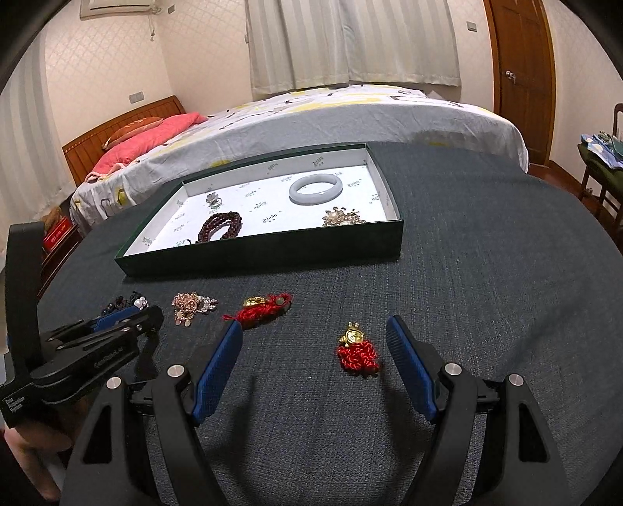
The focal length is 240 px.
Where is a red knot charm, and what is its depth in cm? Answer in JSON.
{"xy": [356, 352], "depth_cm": 12.8}
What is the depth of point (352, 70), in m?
1.350
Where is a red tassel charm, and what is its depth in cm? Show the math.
Pixel: (261, 308)
Edge pixels: (253, 297), (263, 320)
Apparent span = sqrt((263 - 253)^2 + (320 - 297)^2) = 25 px
Actual span ≈ 1.9 cm
Depth = focal length * actual span / apparent span = 240 * 1.9 / 25 = 18.2 cm
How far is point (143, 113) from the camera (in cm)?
130.0
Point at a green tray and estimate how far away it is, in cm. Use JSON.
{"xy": [273, 253], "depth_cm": 20.0}
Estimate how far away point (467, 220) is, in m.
0.214
